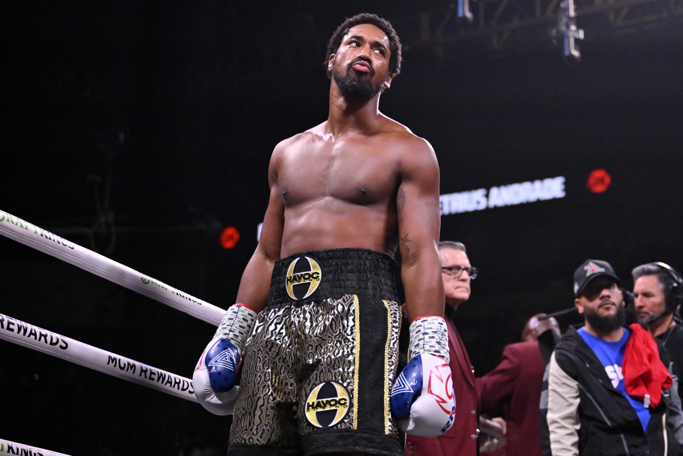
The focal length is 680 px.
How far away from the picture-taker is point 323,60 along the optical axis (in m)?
6.98

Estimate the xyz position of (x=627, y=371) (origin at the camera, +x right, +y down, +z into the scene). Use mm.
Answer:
(1209, 608, 2857)

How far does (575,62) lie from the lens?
24.9ft

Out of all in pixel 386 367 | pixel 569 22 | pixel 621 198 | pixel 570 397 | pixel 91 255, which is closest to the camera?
pixel 386 367

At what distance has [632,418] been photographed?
2766mm

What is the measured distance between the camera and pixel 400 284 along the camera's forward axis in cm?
806

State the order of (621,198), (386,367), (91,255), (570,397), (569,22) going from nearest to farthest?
(386,367), (91,255), (570,397), (569,22), (621,198)

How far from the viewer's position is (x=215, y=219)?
7.55 meters

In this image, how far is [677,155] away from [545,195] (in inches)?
59.9

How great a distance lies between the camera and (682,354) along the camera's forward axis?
3350 millimetres

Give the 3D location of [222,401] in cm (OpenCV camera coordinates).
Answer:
(-28, 41, 159)

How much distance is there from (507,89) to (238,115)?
3.11 meters

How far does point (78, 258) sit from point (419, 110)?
673 centimetres

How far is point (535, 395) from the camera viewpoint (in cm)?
337

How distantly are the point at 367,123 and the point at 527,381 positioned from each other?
2092 millimetres

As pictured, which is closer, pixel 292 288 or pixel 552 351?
pixel 292 288

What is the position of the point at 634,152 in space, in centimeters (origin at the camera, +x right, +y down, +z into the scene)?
(344, -89, 795)

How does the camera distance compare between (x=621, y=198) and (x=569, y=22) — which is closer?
(x=569, y=22)

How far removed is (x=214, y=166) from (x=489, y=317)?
4094mm

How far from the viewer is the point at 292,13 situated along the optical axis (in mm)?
6664

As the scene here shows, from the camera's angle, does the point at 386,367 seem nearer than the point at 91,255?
Yes

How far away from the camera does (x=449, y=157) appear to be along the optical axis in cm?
835

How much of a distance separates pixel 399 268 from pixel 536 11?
3.49 m
